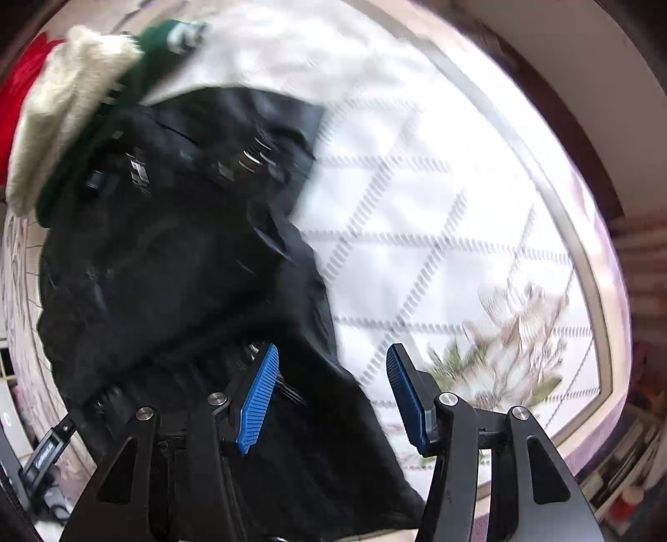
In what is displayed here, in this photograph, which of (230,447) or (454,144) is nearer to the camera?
(230,447)

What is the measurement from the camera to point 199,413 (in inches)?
2.49

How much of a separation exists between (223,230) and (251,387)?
106 millimetres

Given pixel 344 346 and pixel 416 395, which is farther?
pixel 344 346

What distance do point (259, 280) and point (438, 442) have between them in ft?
0.42

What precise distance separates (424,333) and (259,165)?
16.0 centimetres

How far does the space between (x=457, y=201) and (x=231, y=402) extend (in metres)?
0.18

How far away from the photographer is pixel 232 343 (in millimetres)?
155

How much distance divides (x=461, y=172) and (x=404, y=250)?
0.254 feet

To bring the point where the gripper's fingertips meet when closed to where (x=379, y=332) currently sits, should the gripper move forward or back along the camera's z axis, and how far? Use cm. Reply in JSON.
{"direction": "forward", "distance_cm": 3.9}

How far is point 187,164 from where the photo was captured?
5.90 inches

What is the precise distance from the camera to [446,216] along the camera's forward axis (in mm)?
163

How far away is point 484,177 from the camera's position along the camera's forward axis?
15.9 centimetres

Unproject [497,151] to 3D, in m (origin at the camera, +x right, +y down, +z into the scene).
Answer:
(0.137, -0.109, 0.157)

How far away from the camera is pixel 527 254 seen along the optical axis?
156 millimetres

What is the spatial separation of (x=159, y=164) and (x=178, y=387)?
0.542ft

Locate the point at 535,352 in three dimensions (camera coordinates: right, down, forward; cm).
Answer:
(16.6, 5.6, 15.3)

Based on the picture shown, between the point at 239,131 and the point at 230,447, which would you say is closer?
the point at 230,447

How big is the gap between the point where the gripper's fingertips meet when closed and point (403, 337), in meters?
0.06

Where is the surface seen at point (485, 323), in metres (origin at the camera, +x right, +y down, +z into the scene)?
(0.112, 0.029, 0.160)

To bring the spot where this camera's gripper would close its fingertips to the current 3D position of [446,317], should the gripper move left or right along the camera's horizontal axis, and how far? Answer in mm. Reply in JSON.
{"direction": "right", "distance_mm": 79}

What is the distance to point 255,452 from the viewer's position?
141mm

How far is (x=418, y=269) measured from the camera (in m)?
0.17

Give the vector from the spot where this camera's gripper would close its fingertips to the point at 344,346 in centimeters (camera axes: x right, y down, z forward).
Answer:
(0.9, 0.6, 4.2)

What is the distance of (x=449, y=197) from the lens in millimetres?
163
